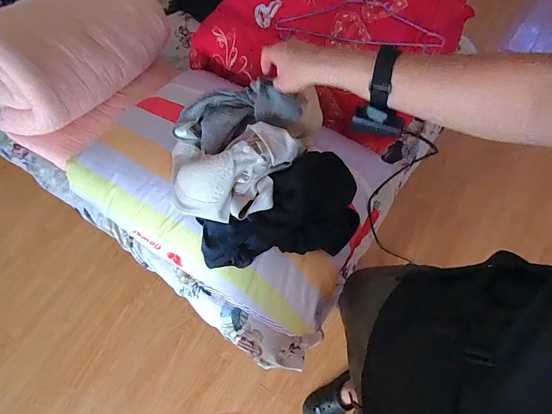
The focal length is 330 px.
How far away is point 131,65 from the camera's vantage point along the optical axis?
81.3 cm

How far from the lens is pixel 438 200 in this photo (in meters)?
1.503

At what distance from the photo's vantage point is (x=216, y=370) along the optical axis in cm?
127.8

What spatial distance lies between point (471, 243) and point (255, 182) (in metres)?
1.284

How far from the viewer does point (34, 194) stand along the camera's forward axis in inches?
60.02

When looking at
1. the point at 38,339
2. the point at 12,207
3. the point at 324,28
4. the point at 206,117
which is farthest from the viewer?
the point at 12,207

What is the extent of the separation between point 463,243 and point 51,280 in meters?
1.802

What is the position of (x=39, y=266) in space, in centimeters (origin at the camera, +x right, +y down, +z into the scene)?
(-100.2, 25.1, 138.3)

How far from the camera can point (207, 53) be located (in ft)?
2.906

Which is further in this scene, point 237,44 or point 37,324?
point 37,324

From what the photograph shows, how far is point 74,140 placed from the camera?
0.826 meters

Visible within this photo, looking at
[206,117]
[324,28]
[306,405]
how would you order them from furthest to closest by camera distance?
[306,405], [324,28], [206,117]

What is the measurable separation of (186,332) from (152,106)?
92.6 centimetres

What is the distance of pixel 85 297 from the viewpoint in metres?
1.356

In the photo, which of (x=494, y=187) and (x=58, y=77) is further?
(x=494, y=187)

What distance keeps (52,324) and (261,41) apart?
1.364 m

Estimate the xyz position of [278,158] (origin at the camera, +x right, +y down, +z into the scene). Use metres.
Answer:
(0.005, -0.089, 0.601)

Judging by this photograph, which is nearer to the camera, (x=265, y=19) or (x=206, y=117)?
(x=206, y=117)

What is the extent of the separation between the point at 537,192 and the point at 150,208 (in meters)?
1.499

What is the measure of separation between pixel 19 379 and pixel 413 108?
170.6cm

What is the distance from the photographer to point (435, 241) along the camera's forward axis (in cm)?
151.8

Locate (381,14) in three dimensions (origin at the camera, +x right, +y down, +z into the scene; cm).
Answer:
(25.4, -46.5, 78.7)

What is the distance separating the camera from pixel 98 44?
73.5 centimetres
